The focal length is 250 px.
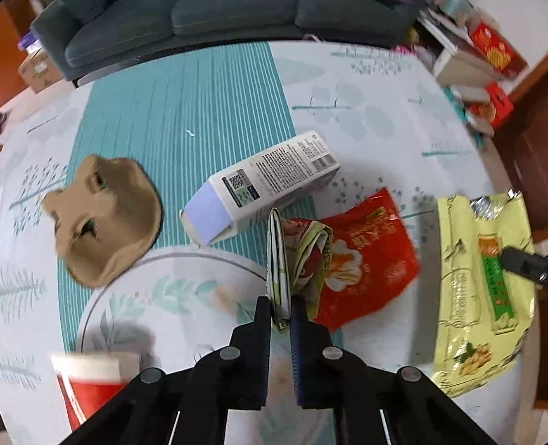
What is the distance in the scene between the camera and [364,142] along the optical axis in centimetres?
20.5

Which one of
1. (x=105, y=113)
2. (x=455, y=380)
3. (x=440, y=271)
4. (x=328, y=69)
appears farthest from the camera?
(x=328, y=69)

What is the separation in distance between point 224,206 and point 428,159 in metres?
0.196

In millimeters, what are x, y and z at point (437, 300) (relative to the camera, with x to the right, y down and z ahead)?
(132, 60, 166)

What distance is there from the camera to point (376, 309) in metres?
0.160

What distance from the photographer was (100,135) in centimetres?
19.0

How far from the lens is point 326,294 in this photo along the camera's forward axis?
158 mm

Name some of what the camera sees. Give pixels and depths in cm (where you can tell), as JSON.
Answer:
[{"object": "carton", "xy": [264, 186], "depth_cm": 14.6}, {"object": "green wrapper", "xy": [281, 267], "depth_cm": 10.4}, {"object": "red cup", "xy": [90, 387]}, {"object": "red bag", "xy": [363, 263], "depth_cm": 16.5}, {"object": "brown tray", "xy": [107, 217], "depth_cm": 12.5}, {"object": "yellow bag", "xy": [478, 292], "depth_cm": 14.9}]

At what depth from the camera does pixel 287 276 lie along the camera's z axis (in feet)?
0.340

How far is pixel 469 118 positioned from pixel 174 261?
1.523 meters

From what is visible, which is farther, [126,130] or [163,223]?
[126,130]

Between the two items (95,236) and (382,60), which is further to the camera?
(382,60)

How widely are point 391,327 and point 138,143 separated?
0.816 feet

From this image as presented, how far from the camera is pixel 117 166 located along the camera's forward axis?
0.164 m

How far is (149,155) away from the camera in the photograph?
18.5 cm

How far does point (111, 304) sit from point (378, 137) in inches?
10.09

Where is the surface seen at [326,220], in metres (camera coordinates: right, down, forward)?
(0.037, -0.002, 0.176)

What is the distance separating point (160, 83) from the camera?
0.213 meters
